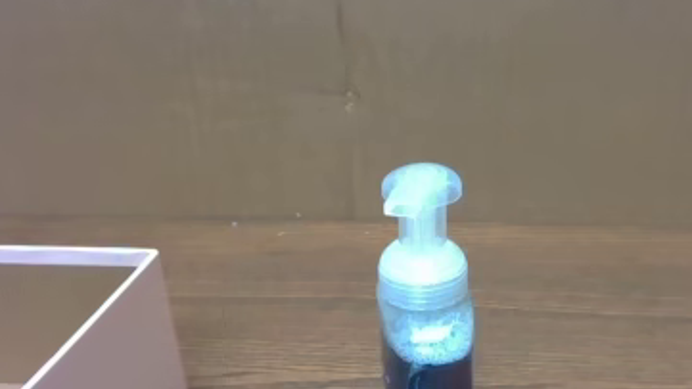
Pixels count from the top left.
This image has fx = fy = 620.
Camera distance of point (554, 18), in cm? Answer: 52.7
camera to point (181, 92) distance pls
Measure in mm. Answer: 622
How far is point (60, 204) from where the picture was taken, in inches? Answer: 27.6
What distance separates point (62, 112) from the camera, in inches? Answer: 25.8
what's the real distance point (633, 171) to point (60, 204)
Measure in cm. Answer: 59.3
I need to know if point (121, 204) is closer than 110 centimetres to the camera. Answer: yep
